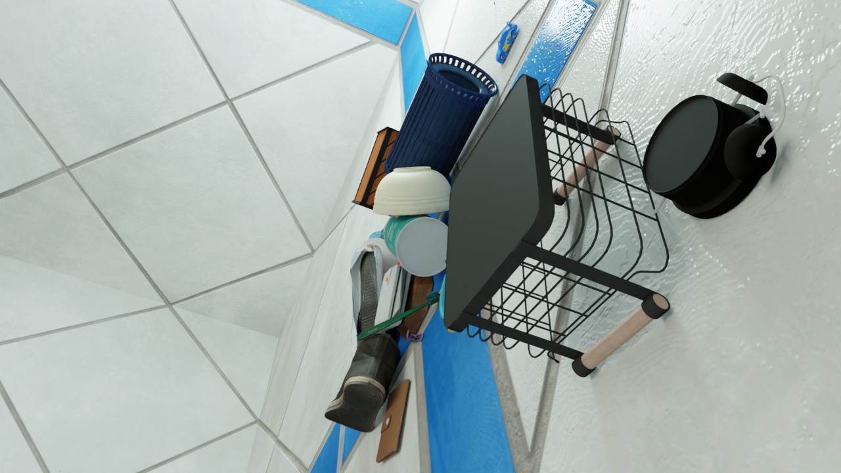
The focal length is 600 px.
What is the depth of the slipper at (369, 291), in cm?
119.9
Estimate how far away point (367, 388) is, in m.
1.059
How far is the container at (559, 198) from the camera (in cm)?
56.0
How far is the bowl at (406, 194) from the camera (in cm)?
107.5
